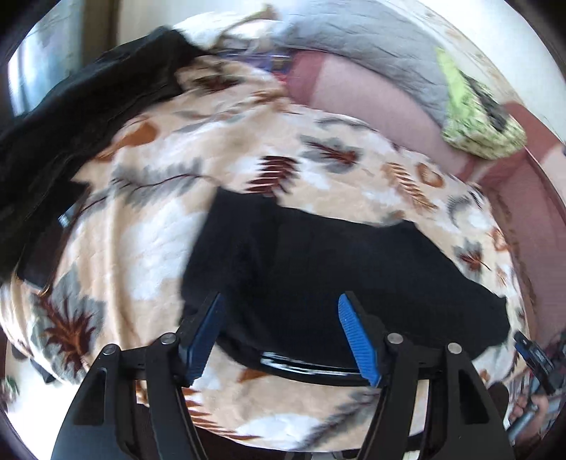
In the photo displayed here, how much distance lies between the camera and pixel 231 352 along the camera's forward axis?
0.15 metres

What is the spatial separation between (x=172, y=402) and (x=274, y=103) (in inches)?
21.18

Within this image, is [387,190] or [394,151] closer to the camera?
[387,190]

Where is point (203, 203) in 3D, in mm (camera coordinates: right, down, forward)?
(-86, -36, 226)

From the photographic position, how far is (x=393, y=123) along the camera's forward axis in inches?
21.33

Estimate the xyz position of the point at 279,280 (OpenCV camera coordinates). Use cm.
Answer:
(-0.2, 3.7, 18.6)

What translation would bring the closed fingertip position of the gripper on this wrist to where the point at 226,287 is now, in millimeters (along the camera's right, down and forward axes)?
(-41, 3, 26)

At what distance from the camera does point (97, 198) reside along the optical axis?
0.640ft

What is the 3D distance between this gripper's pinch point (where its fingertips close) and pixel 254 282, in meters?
0.05

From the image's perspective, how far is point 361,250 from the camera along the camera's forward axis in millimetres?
234

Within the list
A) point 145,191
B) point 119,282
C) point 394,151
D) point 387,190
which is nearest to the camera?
point 119,282

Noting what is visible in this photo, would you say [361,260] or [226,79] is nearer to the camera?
[361,260]

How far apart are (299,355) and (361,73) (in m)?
0.68

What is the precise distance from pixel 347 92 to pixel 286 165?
39.6 cm

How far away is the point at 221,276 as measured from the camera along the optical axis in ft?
0.52

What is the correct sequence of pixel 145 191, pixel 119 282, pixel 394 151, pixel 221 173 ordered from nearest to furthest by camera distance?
1. pixel 119 282
2. pixel 145 191
3. pixel 221 173
4. pixel 394 151

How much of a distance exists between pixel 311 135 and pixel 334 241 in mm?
272

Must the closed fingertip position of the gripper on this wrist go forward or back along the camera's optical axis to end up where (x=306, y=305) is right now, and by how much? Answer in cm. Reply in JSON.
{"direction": "forward", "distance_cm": 5.0}

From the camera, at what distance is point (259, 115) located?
367 millimetres

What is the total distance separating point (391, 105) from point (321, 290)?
24.33 inches

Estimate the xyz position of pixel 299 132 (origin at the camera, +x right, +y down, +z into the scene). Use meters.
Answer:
(0.035, -0.208, 0.398)

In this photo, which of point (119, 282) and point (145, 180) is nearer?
point (119, 282)

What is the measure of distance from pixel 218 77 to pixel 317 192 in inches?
16.40

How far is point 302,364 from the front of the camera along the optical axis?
0.542ft

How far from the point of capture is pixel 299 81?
504 millimetres

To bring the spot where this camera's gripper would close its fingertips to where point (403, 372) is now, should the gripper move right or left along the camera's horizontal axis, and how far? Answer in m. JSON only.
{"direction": "right", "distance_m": 0.039}

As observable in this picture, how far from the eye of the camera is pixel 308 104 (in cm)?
53.9
